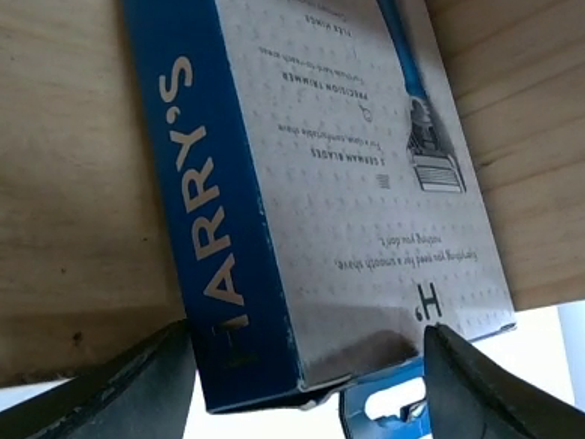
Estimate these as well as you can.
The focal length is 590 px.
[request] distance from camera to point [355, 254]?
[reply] 0.148 metres.
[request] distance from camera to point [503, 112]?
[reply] 0.209 metres.
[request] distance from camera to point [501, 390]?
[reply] 0.094 metres.
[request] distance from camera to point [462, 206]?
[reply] 0.196 metres.
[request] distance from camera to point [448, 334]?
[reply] 0.129 metres.
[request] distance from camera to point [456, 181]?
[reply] 0.197 metres.
